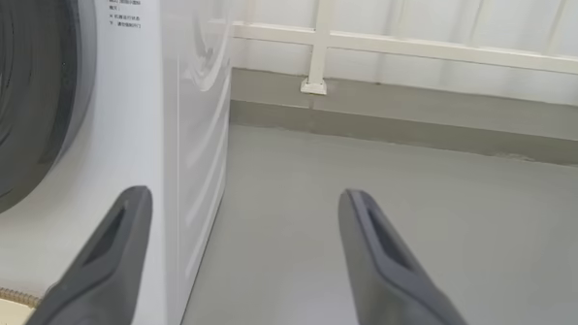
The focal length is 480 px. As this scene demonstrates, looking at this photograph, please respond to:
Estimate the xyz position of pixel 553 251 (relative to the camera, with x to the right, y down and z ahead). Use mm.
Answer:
(490, 164, 974)

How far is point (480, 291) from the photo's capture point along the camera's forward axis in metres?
0.85

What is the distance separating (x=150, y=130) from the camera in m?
0.45

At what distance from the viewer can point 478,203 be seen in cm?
110.7

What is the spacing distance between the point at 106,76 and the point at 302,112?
2.962 ft

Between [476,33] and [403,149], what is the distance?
349mm

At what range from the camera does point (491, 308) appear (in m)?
0.82

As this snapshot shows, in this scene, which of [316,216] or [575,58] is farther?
[575,58]

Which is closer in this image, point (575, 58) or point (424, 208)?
point (424, 208)

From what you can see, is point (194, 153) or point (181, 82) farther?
point (194, 153)

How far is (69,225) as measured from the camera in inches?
20.42

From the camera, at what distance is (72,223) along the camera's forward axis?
0.52m

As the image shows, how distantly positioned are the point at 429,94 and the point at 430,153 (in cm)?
24.1

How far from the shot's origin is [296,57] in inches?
54.30

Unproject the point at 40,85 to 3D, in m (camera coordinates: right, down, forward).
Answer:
(-0.217, -0.066, 0.391)

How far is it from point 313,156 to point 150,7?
2.737ft

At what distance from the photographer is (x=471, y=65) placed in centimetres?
142.5

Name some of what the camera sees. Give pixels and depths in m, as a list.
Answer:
- white railing (483, 56): 1.271 m
